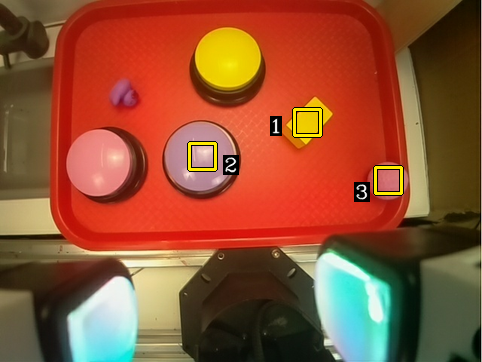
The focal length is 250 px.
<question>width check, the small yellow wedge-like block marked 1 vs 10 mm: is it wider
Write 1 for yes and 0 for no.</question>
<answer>1</answer>
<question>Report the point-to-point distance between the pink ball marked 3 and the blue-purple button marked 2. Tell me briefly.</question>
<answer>About 195 mm.</answer>
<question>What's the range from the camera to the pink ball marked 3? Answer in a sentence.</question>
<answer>I'd estimate 254 mm.</answer>
